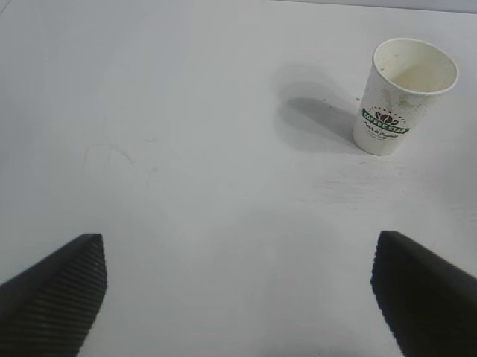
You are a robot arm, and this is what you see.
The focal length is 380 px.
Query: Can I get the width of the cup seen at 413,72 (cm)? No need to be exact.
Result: 7 centimeters, roughly.
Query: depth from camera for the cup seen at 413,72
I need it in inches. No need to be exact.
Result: That's 18 inches.
